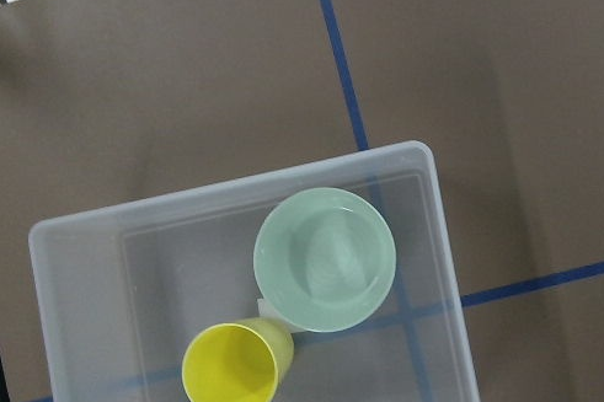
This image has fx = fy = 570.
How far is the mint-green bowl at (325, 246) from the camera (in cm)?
49.7
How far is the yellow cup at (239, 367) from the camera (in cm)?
46.4
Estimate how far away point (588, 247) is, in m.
0.49
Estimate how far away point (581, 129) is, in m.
0.49
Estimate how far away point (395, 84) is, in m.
0.51
